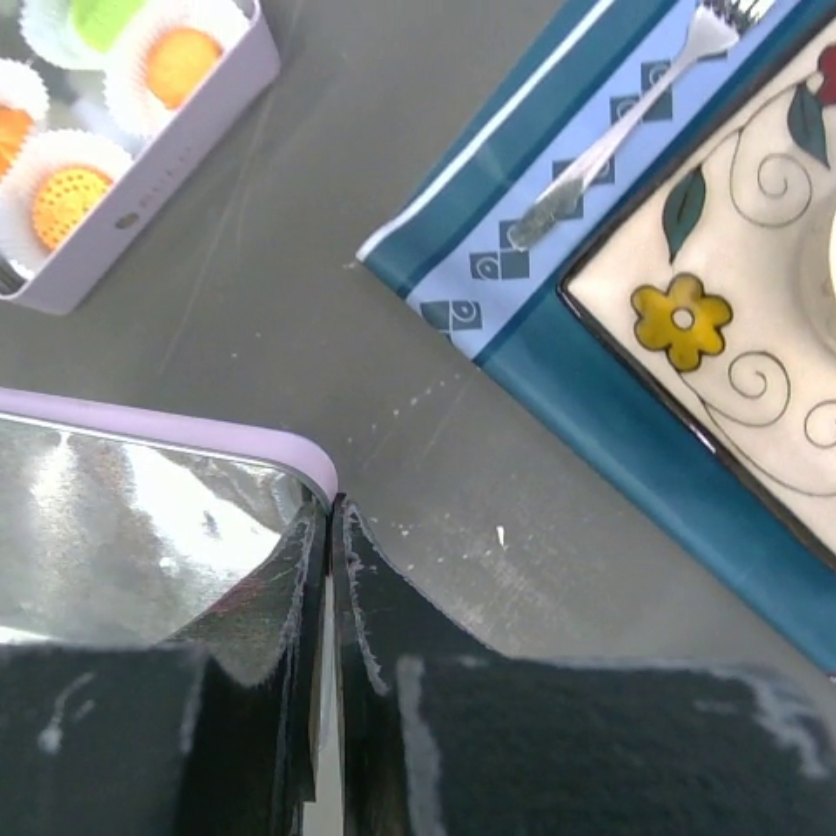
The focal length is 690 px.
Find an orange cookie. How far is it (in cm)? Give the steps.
Position in the image: (183, 56)
Edge pixels: (152, 92), (203, 33)
Apparent size = √((203 − 152)² + (92 − 33)²) = 78 px
Actual size ≈ 4.0 cm
Depth = focal length × actual size ÷ apparent size = 690 × 4.0 ÷ 78 = 35.4 cm
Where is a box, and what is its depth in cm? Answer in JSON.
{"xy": [56, 288], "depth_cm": 34.7}
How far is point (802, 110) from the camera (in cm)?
32.0
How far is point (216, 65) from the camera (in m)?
0.316
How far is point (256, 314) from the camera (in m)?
0.365
